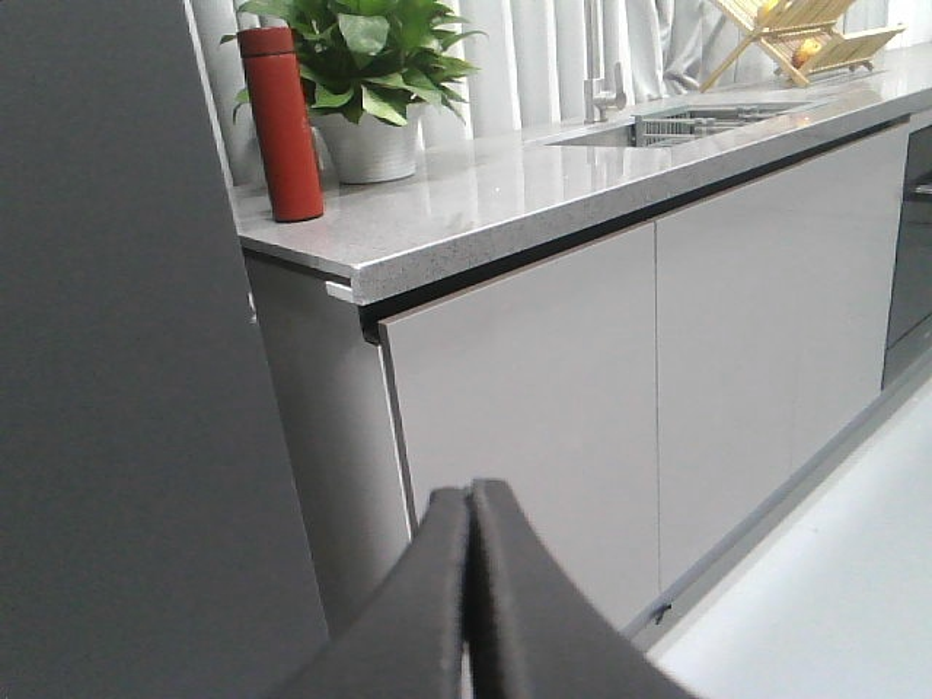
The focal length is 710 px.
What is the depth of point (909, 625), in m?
1.33
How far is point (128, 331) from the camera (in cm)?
52.5
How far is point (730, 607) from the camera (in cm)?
142.7
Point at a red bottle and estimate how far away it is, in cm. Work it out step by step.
Position in the image: (281, 124)
Edge pixels: (256, 129), (307, 118)
Apparent size = sqrt((307 - 256)**2 + (129 - 118)**2) = 52 px
True size ~ 6.7 cm
Depth = focal length * true size / apparent size = 710 * 6.7 / 52 = 91.5 cm
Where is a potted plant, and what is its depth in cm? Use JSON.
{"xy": [363, 66], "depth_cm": 110.7}
